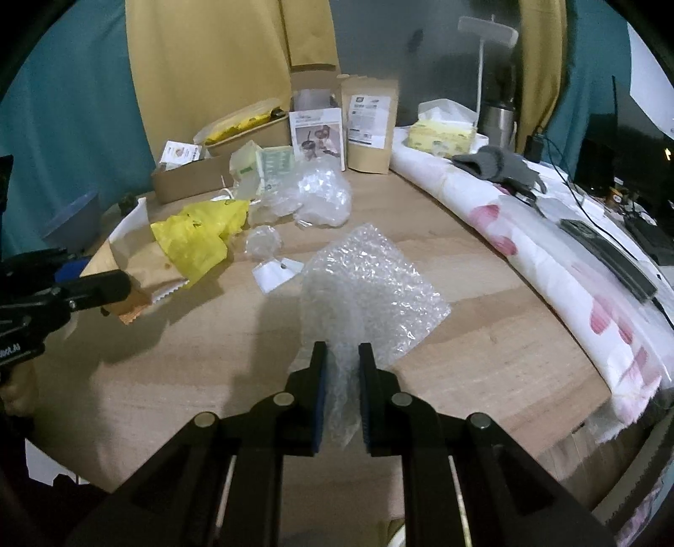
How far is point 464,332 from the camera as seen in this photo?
189 millimetres

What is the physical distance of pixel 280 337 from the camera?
0.636 ft

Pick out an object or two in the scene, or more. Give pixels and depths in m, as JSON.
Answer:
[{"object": "small white tag", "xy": [276, 272], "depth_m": 0.231}, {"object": "flowered cloth roll", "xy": [548, 261], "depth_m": 0.196}, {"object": "wooden tabletop", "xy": [485, 337], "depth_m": 0.183}]

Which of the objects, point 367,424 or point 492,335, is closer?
point 367,424

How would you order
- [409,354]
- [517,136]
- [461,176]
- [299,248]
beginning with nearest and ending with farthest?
1. [409,354]
2. [299,248]
3. [461,176]
4. [517,136]

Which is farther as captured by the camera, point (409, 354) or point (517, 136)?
point (517, 136)

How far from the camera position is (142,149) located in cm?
41.2

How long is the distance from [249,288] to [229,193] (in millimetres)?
267

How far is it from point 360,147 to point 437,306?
373mm

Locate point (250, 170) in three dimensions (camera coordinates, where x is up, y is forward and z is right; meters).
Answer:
(0.146, 0.305, -0.121)

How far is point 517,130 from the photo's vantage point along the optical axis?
0.503m

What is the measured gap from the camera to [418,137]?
414 mm

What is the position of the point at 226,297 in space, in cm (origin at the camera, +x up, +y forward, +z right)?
(-1.5, 22.6, -10.7)

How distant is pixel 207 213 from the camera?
26.5 centimetres

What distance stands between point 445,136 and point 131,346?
545mm

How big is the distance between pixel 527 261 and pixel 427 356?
0.507 feet

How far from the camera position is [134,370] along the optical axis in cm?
16.2

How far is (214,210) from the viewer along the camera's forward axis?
10.64 inches
